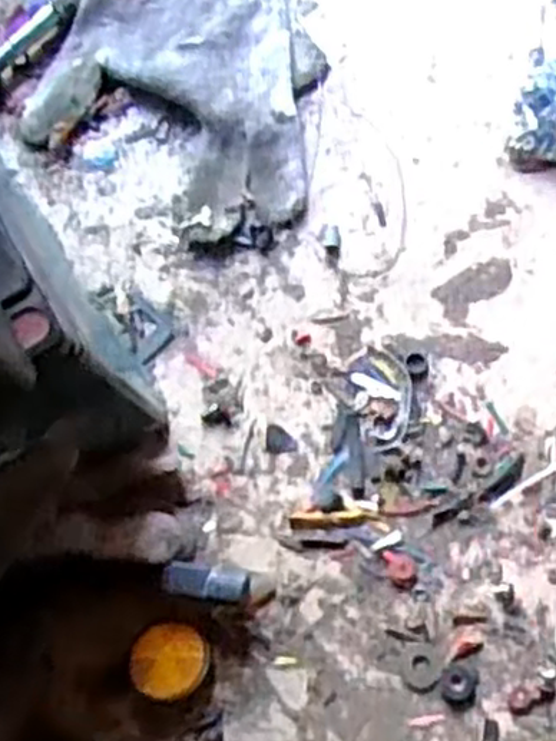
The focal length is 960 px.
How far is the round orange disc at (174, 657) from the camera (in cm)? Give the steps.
Endpoints: (128, 662), (211, 662)
True size ≈ 3.9 cm
Size in pixels = 211 - 128 = 83 px
Distance from the camera = focal length · true size / size in pixels = 960 · 3.9 / 83 = 45.1 cm
